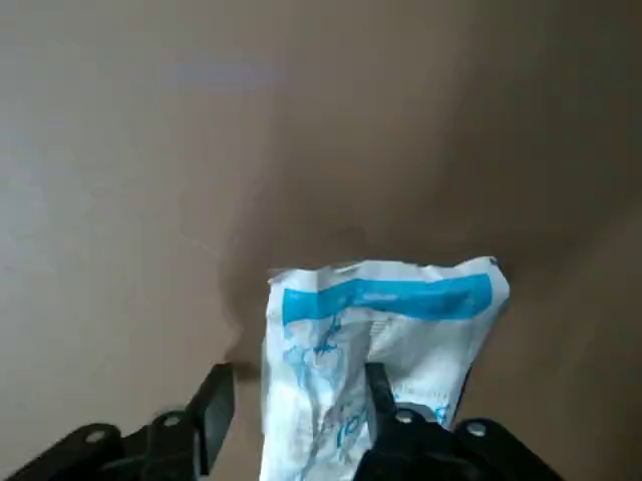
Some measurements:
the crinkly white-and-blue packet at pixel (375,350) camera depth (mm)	142
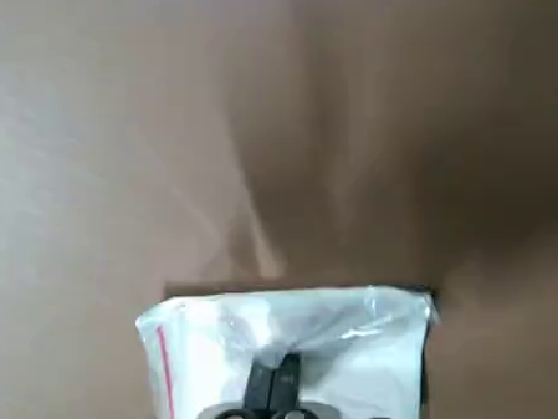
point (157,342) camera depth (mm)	159
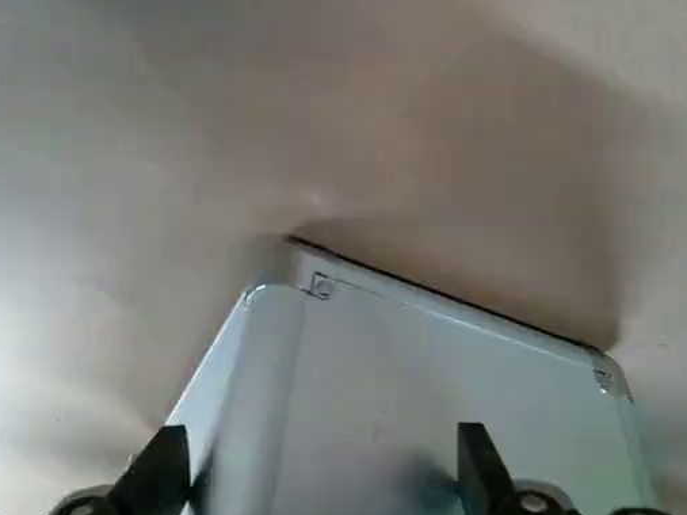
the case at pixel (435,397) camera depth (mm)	161
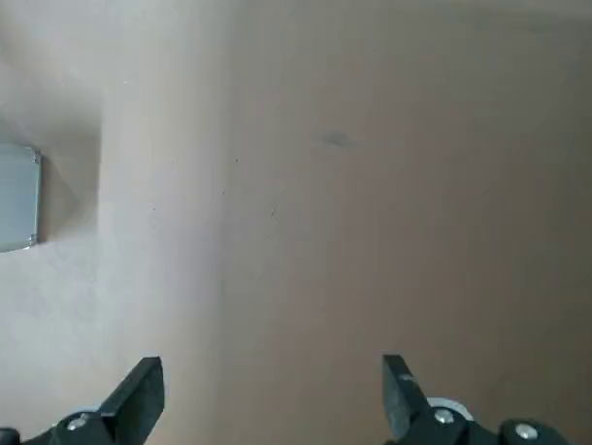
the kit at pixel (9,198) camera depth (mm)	540
